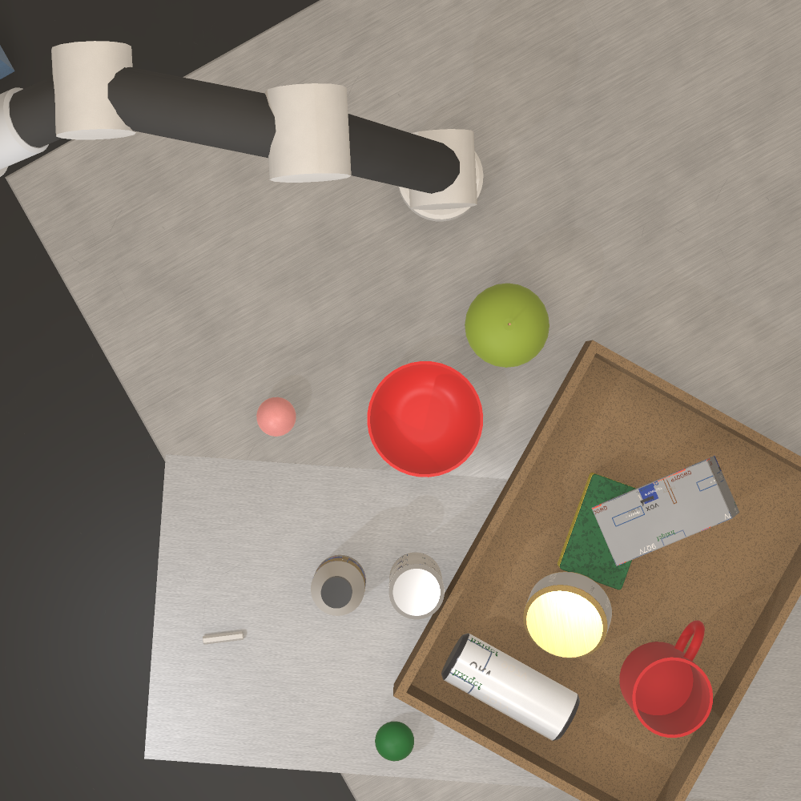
Q: What's the spatial distance between the bottle @ (x=338, y=585) and the spot at (x=721, y=135)? A rough figure will do. Use a full sentence.
A: The bottle @ (x=338, y=585) and the spot at (x=721, y=135) sit about 0.6 metres from each other.
Q: I'd like the distance from the camera to the ball @ (x=275, y=416). A rough figure will do. Use a full sentence.
A: From where the picture was taken, the ball @ (x=275, y=416) is about 2.0 metres away.
Q: Estimate how far from the lens the box @ (x=666, y=510) is. A rough figure will do. Use a full sentence.
A: The camera sees the box @ (x=666, y=510) at a depth of 1.9 metres.
Q: how far apart the box @ (x=666, y=510) and the ball @ (x=275, y=416)
A rough figure will do. Use a full sentence.
A: The distance of the box @ (x=666, y=510) from the ball @ (x=275, y=416) is about 0.4 metres.
Q: Checking: how far is the bottle @ (x=338, y=585) from my camera right now? A rough figure will do. Use a full sentence.
A: The distance between the camera and the bottle @ (x=338, y=585) comes out to 1.9 metres.
